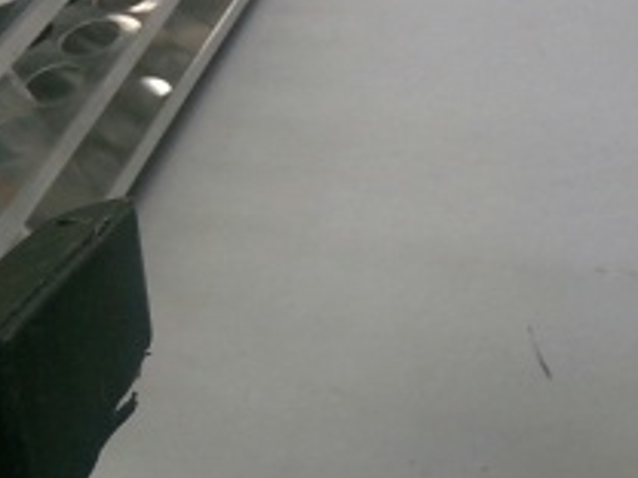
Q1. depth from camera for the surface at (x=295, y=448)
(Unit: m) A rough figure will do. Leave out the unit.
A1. 0.16

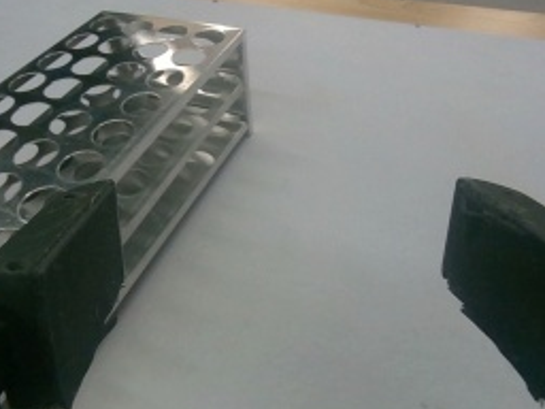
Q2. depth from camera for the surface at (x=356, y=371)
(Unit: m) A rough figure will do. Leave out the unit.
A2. 0.20

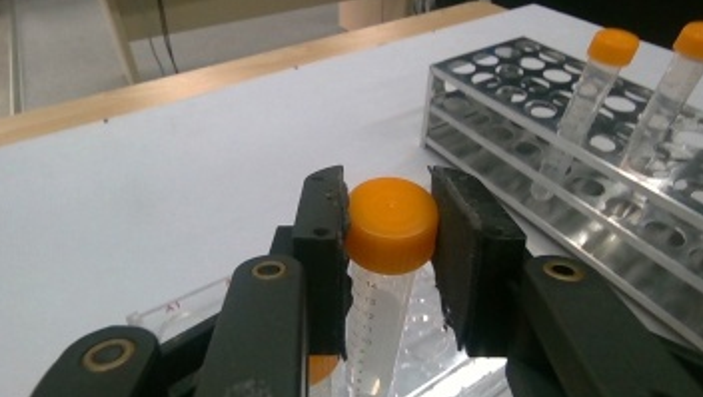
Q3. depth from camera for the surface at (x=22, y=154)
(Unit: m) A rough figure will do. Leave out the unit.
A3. 0.35

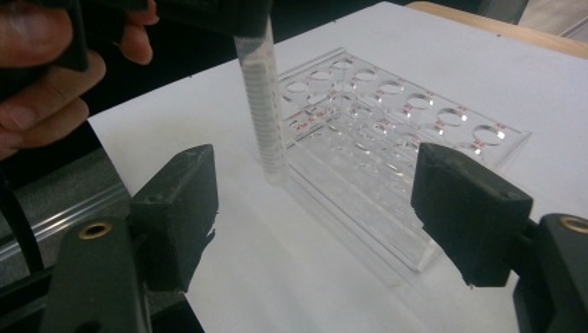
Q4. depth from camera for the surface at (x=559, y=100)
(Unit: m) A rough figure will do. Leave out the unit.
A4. 0.31

